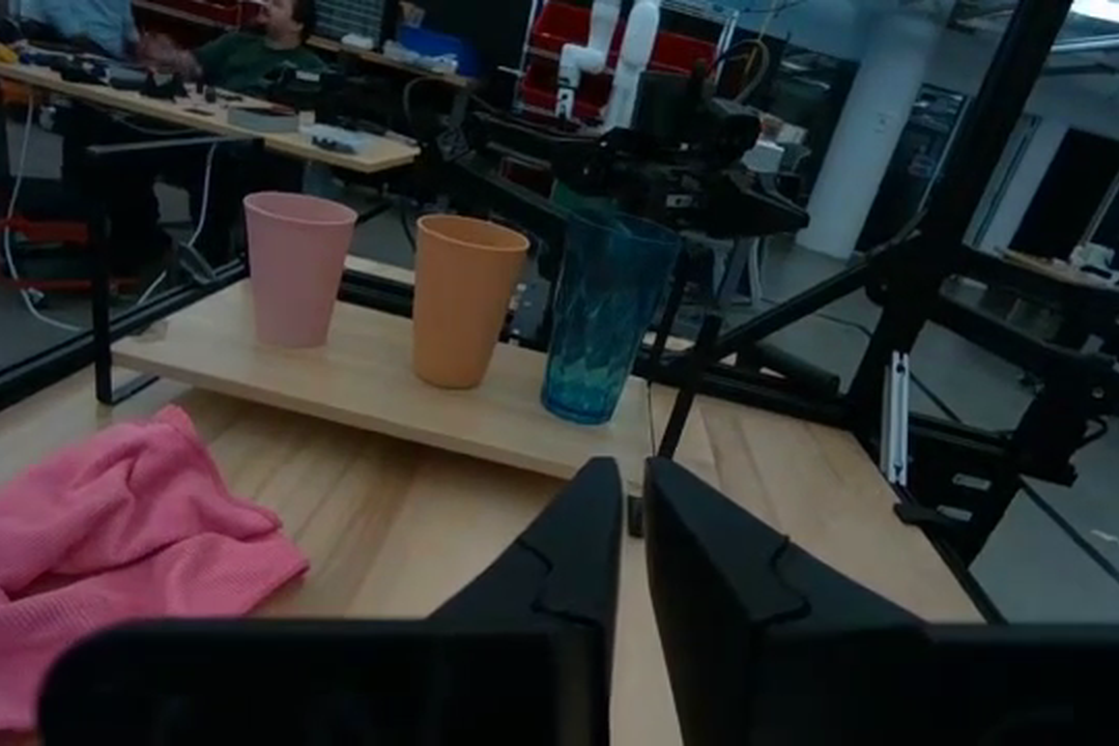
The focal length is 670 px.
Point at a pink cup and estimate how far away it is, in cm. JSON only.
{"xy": [297, 224], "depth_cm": 48.7}
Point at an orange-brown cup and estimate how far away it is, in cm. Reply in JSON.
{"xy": [467, 249], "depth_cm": 47.4}
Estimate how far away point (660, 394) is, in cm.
76.2
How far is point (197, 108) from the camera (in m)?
1.869
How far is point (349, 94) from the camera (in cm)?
225.2
